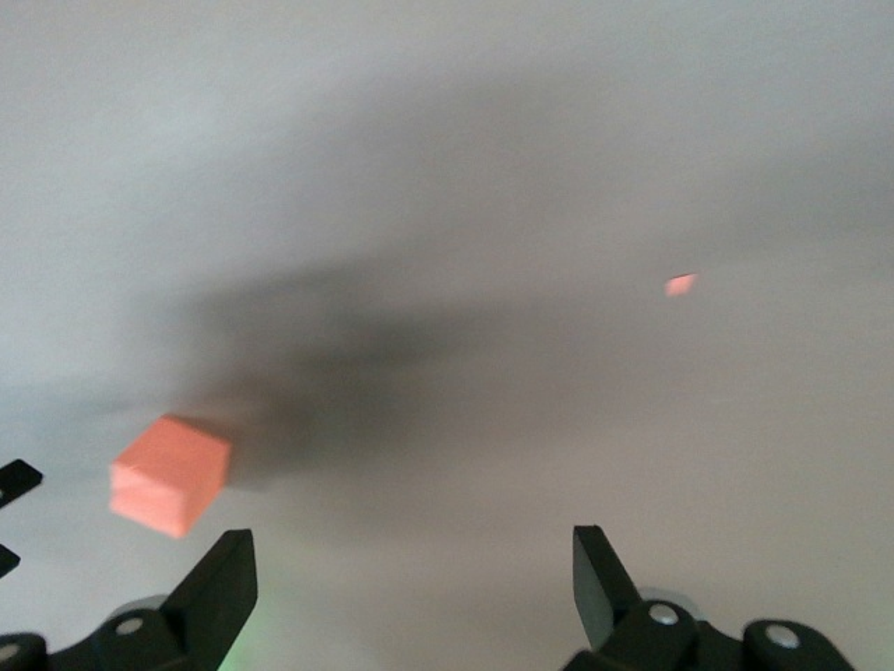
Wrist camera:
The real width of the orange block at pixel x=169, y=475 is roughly 7.5 centimeters.
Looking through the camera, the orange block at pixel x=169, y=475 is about 38.6 centimeters away.
